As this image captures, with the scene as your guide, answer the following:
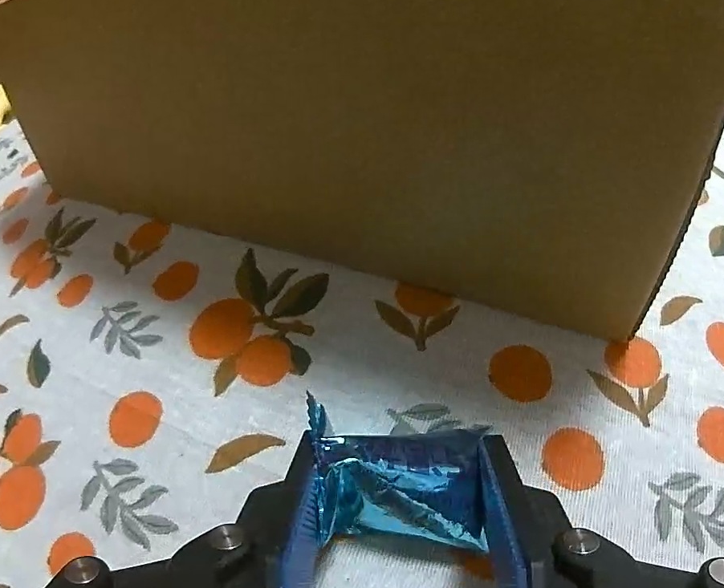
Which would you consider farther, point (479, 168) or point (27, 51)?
point (27, 51)

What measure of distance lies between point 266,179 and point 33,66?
132 millimetres

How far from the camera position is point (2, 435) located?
0.478ft

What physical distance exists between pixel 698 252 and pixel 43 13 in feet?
0.930

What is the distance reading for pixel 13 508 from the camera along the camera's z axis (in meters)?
0.125

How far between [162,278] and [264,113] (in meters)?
0.086

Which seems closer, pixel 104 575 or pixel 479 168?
pixel 104 575

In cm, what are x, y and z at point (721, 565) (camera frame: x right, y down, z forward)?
(6.1, 4.6, 5.9)

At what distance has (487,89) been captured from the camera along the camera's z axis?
0.347ft

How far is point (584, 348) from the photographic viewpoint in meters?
0.149

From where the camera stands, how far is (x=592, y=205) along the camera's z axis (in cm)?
11.6

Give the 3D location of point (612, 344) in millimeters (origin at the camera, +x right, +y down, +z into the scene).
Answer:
(82, 16, 148)

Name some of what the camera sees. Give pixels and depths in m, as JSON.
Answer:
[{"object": "tall brown cardboard box", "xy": [383, 107], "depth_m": 0.123}, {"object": "crinkled blue foil snack packet", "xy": [395, 492], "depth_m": 0.112}]

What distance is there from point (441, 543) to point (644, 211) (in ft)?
0.326

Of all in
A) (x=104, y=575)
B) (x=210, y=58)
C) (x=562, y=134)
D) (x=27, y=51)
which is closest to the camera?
(x=104, y=575)

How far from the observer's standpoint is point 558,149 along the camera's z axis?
109 mm

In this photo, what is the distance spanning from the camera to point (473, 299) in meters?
0.165

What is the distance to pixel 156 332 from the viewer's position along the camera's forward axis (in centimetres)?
17.2
